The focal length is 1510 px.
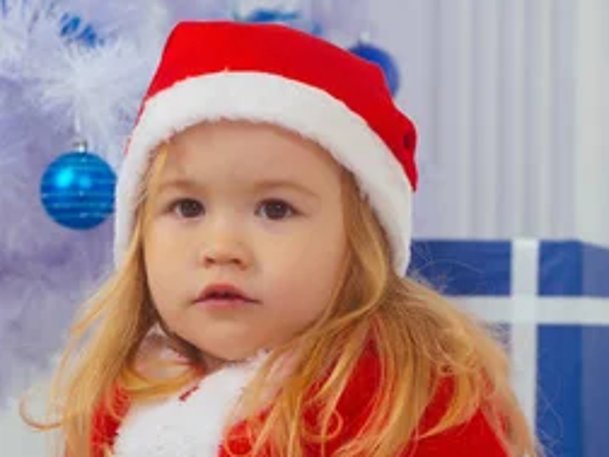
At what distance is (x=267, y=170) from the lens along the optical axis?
3.29ft

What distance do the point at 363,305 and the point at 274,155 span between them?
0.12 metres

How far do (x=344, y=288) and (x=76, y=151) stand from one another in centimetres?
55

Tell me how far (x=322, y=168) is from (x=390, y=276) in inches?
3.8

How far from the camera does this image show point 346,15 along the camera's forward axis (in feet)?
5.94

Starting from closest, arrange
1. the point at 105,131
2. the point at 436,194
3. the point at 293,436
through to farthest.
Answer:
the point at 293,436 < the point at 105,131 < the point at 436,194

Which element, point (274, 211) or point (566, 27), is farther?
point (566, 27)

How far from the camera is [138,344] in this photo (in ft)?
3.66

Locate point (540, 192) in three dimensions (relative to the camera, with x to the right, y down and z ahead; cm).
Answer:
(32, -5, 206)

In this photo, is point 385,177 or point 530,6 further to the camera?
point 530,6

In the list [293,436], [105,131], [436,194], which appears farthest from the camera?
[436,194]

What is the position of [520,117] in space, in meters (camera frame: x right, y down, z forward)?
(0.29, -0.15, 2.08)

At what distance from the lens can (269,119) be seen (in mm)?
1004

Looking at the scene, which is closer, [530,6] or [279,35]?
[279,35]

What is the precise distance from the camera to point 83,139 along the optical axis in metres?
1.52

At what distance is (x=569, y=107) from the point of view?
2.06 metres

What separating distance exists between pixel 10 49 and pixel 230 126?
20.5 inches

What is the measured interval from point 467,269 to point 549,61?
54 cm

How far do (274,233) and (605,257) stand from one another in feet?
2.50

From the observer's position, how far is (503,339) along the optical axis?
1.64 m

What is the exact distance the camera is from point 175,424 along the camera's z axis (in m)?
1.00

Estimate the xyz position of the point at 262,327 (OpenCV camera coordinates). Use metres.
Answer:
(-0.03, 0.07, 1.00)

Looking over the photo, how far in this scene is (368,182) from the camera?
1.04 meters
